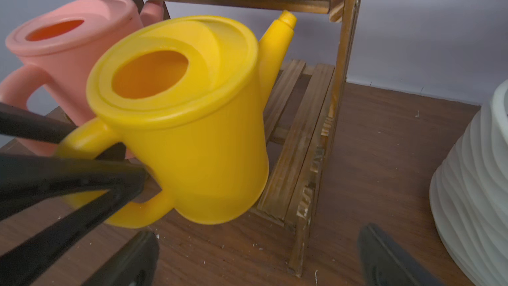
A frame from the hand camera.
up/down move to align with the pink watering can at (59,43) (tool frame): up 5.7 cm
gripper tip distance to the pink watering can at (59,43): 18.2 cm
